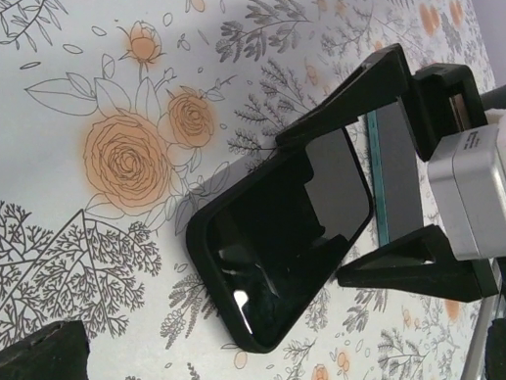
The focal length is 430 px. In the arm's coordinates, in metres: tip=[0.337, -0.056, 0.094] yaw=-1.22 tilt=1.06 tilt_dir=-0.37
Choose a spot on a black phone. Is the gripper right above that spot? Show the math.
Black phone: pixel (273, 234)
Going straight down, the gripper lands at: (99, 332)
Gap right in the image ≈ 0.084 m
Gap up in the image ≈ 0.046 m
Image right, in the arm's axes = (cos(yaw), sin(yaw)) = (cos(-1.22), sin(-1.22)) = (0.344, -0.939)
Image up, in the arm's axes = (-sin(yaw), cos(yaw)) = (0.939, 0.344)
Move = gap right × image right + gap up × image up = 0.084 × (0.344, -0.939) + 0.046 × (0.939, 0.344) = (0.072, -0.063) m
Target = tip + move = (0.337, -0.056) + (0.072, -0.063) = (0.409, -0.119) m
Length of the move = √(0.072² + (-0.063)²) = 0.096 m
Lined up (within 0.02 m)? 0.096 ≥ 0.02, so no
